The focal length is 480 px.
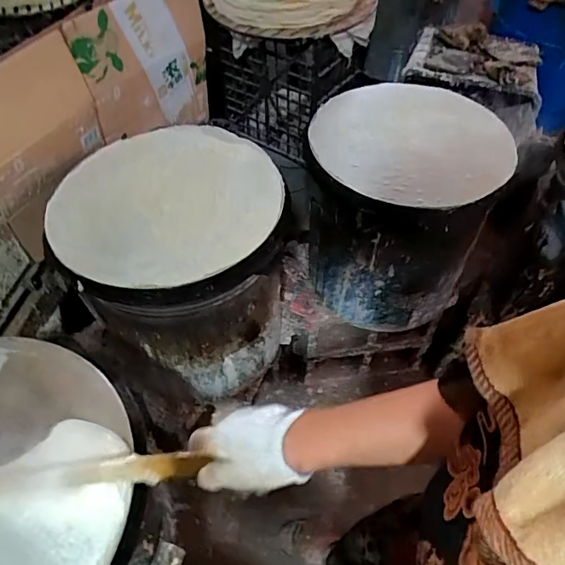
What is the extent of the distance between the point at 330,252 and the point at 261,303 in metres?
0.21

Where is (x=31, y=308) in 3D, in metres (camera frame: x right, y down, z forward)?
(-0.535, 0.055, 1.015)

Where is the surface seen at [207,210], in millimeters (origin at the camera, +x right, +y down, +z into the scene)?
(-123, -117, 781)

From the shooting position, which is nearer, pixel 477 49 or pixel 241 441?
pixel 241 441

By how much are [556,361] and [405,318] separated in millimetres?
829

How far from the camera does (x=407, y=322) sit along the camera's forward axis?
108.5 cm

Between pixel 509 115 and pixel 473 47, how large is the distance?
0.598 feet

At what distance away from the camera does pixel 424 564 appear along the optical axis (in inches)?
11.84

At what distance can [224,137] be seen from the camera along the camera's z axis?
0.89 metres

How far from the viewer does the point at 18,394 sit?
0.57m

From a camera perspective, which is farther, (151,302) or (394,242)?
(394,242)

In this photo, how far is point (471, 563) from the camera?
270 mm

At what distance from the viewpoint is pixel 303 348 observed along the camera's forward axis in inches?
50.26

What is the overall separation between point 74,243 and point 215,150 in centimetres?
30.6

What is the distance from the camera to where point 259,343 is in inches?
35.19

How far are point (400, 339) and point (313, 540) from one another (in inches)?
21.95

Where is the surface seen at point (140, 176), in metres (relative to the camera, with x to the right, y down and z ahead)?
(-0.239, -0.177, 0.801)

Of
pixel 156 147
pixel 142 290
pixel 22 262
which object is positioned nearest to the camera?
pixel 142 290

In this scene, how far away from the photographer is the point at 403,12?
1.30 meters

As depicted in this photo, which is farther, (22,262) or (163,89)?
(163,89)

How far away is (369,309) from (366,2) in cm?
77.6

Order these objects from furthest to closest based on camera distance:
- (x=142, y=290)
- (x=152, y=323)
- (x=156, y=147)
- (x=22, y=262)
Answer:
(x=22, y=262) > (x=156, y=147) > (x=152, y=323) > (x=142, y=290)

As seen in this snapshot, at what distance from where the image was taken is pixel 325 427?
0.44 meters
